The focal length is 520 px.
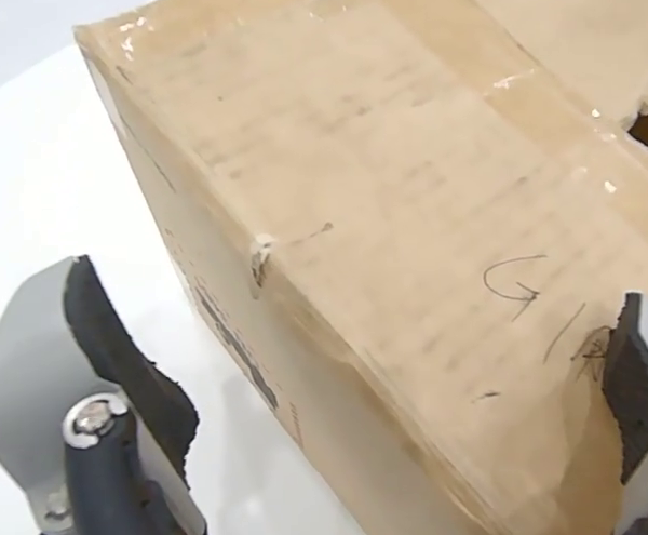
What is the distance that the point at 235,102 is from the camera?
14.8 centimetres

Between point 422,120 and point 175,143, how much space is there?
0.068 meters

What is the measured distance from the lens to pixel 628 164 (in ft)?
0.452

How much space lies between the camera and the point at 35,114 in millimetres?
355

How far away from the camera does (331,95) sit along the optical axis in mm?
148

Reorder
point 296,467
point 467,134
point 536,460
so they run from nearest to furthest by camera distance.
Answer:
point 536,460 → point 467,134 → point 296,467

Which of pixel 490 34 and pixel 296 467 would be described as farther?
pixel 296 467

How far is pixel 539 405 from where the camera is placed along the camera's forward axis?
105 millimetres

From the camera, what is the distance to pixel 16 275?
299 millimetres

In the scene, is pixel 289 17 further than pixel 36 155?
No

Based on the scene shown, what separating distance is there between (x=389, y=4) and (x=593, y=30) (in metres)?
0.073

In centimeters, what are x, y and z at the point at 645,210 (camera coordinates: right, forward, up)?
(8.6, 13.0, 1.6)

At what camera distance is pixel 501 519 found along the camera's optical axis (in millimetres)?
95

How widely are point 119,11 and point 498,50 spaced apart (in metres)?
1.495

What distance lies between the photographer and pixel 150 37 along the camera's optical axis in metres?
0.162

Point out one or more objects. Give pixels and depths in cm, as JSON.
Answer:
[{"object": "box", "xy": [470, 212], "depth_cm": 12.9}]

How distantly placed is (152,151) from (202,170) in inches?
0.90

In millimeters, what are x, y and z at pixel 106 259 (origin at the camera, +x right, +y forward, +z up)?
(-123, 306, 4)
